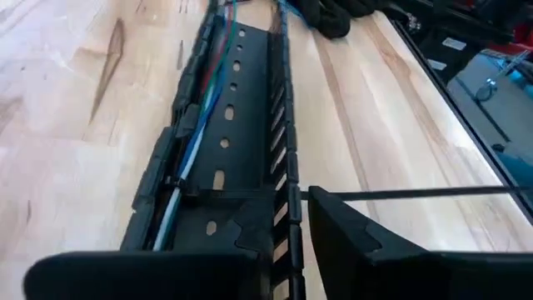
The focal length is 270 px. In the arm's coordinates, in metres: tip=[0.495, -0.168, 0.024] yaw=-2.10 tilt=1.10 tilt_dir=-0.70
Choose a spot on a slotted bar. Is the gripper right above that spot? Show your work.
Slotted bar: at (237, 158)
Spot straight below the gripper: (275, 223)
Gap right in the image ≈ -0.020 m
Gap up in the image ≈ 0.031 m
Image right, in the arm's axes = (cos(yaw), sin(yaw)) = (cos(-2.10), sin(-2.10)) = (-0.505, -0.863)
Image up, in the arm's axes = (-sin(yaw), cos(yaw)) = (0.863, -0.505)
Move = gap right × image right + gap up × image up = -0.020 × (-0.505, -0.863) + 0.031 × (0.863, -0.505) = (0.037, 0.002) m
New position = tip + move = (0.495, -0.168) + (0.037, 0.002) = (0.532, -0.166) m
Distance to move = √(0.037² + 0.002²) = 0.037 m
Lined up (within 0.02 m)? 0.037 ≥ 0.02, so no
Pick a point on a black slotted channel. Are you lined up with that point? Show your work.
Black slotted channel: at (241, 142)
Spot straight below the gripper: (275, 223)
Gap right in the image ≈ -0.020 m
Gap up in the image ≈ 0.042 m
Image right, in the arm's axes = (cos(yaw), sin(yaw)) = (cos(-2.10), sin(-2.10)) = (-0.505, -0.863)
Image up, in the arm's axes = (-sin(yaw), cos(yaw)) = (0.863, -0.505)
Move = gap right × image right + gap up × image up = -0.020 × (-0.505, -0.863) + 0.042 × (0.863, -0.505) = (0.046, -0.004) m
New position = tip + move = (0.495, -0.168) + (0.046, -0.004) = (0.541, -0.172) m
Distance to move = √(0.046² + (-0.004)²) = 0.046 m
Lined up (within 0.02 m)? 0.046 ≥ 0.02, so no
